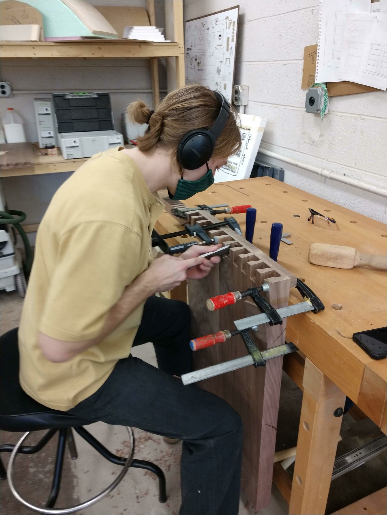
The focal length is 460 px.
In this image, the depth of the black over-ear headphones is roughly 1140 millimetres.
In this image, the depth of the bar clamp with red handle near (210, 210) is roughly 1430 millimetres.
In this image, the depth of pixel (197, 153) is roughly 1147 millimetres.
